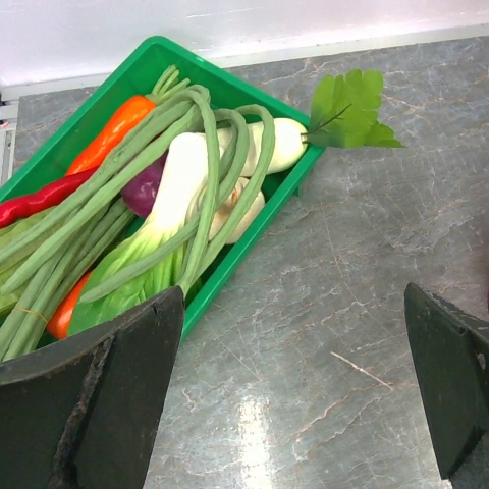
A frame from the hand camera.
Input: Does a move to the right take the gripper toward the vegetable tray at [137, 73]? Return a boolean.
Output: False
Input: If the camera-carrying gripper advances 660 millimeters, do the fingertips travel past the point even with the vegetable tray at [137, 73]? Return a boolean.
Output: True
